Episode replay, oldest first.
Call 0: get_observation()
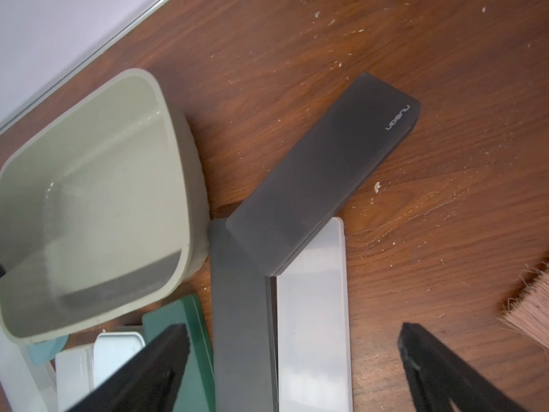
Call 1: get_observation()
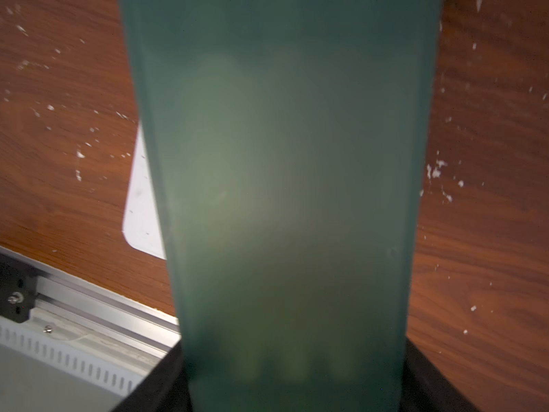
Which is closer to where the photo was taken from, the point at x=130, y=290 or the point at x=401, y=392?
the point at x=401, y=392
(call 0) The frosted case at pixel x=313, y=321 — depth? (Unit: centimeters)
21.7 centimeters
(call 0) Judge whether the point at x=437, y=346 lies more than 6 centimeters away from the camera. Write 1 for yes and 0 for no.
1
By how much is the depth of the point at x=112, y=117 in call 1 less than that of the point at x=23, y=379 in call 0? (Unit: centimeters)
12.2 centimeters
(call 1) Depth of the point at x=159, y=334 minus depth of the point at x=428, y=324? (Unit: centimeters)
4.9 centimeters
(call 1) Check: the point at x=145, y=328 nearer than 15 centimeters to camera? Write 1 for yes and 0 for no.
0
